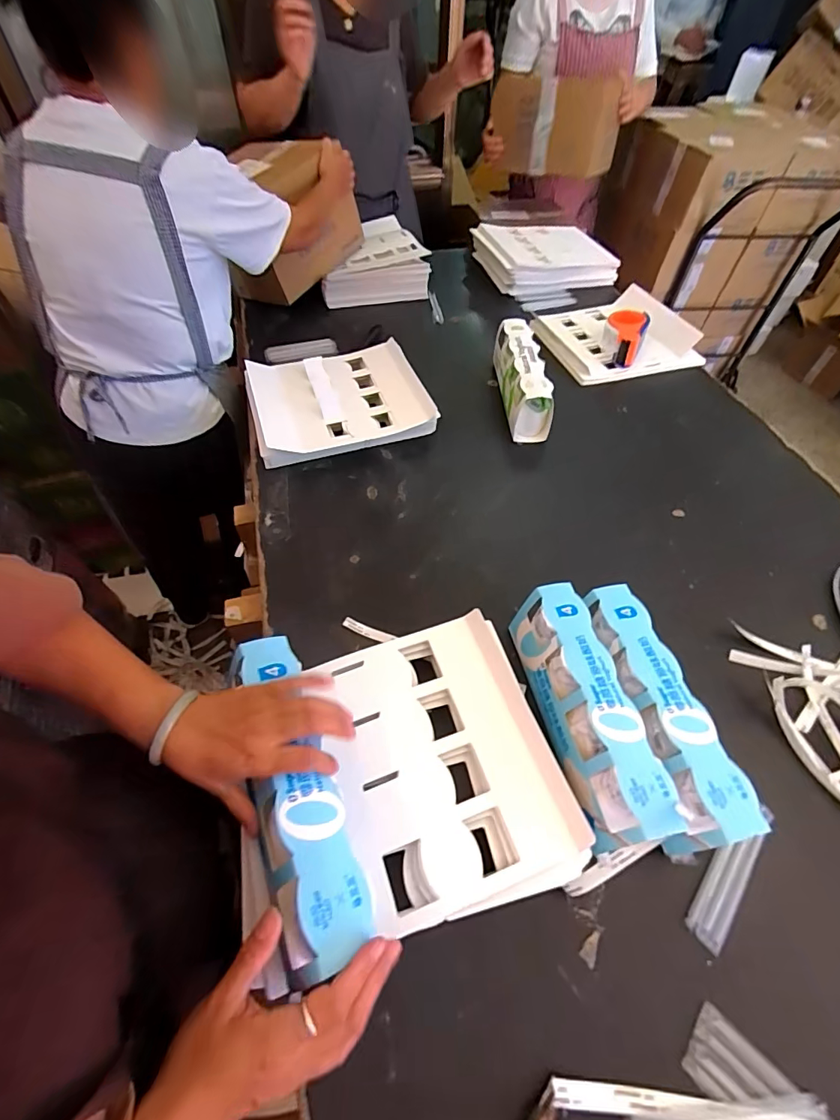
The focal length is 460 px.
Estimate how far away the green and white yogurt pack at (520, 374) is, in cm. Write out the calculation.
Opposite edges: (508, 319), (539, 443)
True span ≈ 25.0 cm
Span in pixels = √((539 − 508)² + (443 − 319)²) = 128 px
Depth = focal length × true span ÷ span in pixels = 460 × 25.0 ÷ 128 = 89.8 cm
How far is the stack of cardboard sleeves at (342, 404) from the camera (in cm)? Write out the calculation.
Opposite edges: (253, 425), (426, 389)
True span ≈ 33.4 cm
Span in pixels = √((426 − 253)² + (425 − 389)²) = 177 px
Depth = focal length × true span ÷ span in pixels = 460 × 33.4 ÷ 177 = 86.8 cm
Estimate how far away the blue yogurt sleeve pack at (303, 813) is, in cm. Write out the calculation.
Opposite edges: (262, 637), (332, 978)
True span ≈ 30.2 cm
Span in pixels = √((332 − 262)² + (978 − 637)²) = 348 px
Depth = focal length × true span ÷ span in pixels = 460 × 30.2 ÷ 348 = 39.9 cm
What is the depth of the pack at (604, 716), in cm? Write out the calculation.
Opposite edges: (534, 590), (657, 842)
True span ≈ 31.8 cm
Span in pixels = √((657 − 534)² + (842 − 590)²) = 280 px
Depth = focal length × true span ÷ span in pixels = 460 × 31.8 ÷ 280 = 52.2 cm
